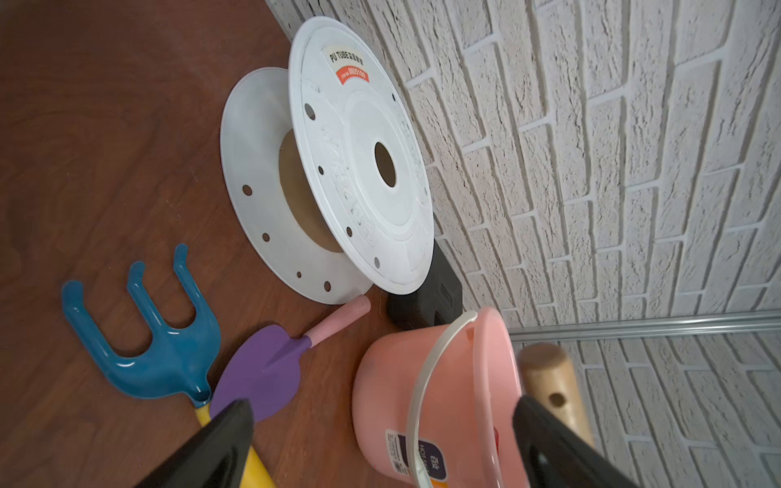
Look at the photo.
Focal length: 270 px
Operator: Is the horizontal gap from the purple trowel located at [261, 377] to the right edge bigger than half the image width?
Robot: yes
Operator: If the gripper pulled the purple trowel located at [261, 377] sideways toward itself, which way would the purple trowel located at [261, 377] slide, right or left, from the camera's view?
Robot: right
